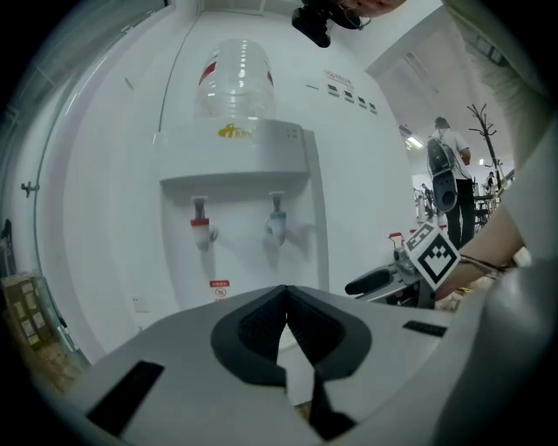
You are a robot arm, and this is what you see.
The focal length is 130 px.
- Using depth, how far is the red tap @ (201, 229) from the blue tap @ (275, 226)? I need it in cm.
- 10.1 centimeters.
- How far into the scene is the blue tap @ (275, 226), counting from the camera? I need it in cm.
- 18.7 centimeters.
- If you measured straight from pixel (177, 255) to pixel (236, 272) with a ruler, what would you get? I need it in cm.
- 10.4 centimeters.
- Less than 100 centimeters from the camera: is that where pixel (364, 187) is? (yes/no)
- Yes.
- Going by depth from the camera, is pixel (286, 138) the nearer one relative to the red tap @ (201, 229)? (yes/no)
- No.
